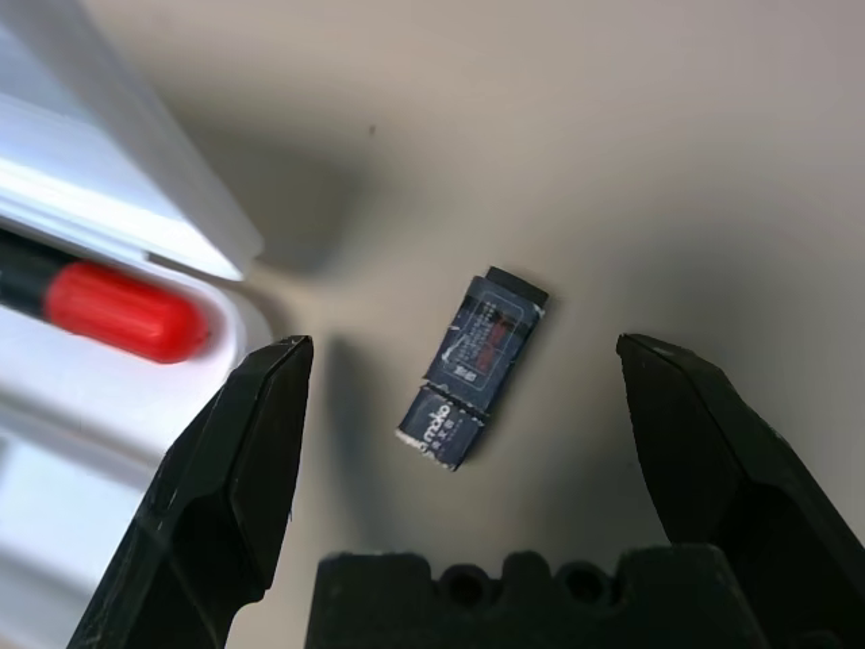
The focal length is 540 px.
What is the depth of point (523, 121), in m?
0.133
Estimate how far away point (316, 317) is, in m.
0.134
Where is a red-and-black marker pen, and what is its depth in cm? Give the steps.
Position in the image: (85, 298)
Edges: (85, 335), (109, 268)
Size in the image = √((109 − 85)² + (335 − 268)²) = 71 px
Actual size ≈ 1.7 cm
Depth = focal length × actual size ÷ size in the image = 540 × 1.7 ÷ 71 = 12.9 cm
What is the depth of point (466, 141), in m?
0.135
